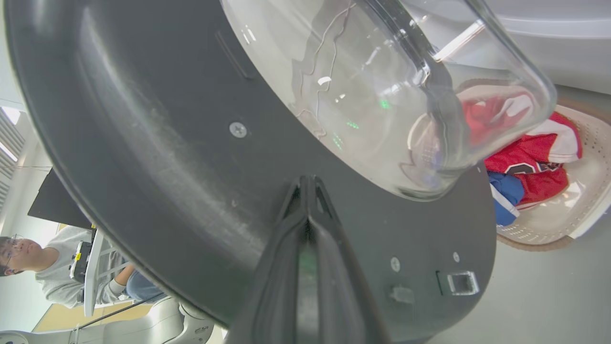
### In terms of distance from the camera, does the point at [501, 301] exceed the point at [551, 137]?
yes

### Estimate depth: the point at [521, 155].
approximately 16.7 in

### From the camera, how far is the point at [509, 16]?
approximately 12.8 in

